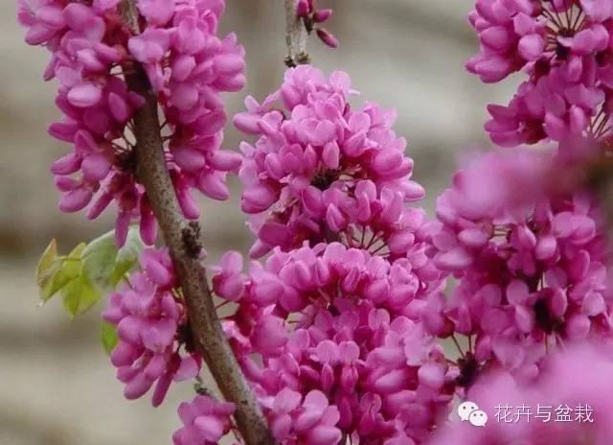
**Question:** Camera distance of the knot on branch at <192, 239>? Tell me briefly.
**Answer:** 17.4 inches from the camera.

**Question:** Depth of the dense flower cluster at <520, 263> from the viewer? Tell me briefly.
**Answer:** 16.8 inches, roughly.

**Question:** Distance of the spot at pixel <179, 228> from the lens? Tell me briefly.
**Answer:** Roughly 17.6 inches from the viewpoint.

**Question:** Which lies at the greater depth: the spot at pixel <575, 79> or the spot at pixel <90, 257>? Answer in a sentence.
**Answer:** That would be the spot at pixel <90, 257>.

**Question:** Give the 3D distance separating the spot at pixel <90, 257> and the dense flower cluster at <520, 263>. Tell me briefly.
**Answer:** Close to 8.4 inches.

